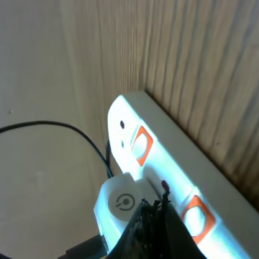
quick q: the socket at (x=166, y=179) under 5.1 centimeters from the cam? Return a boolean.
false
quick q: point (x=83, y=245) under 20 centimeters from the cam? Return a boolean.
true
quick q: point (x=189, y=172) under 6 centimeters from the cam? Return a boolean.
false
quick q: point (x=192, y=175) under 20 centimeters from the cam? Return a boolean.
true
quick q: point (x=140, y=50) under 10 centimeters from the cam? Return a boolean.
false
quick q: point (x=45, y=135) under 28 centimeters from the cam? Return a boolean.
false
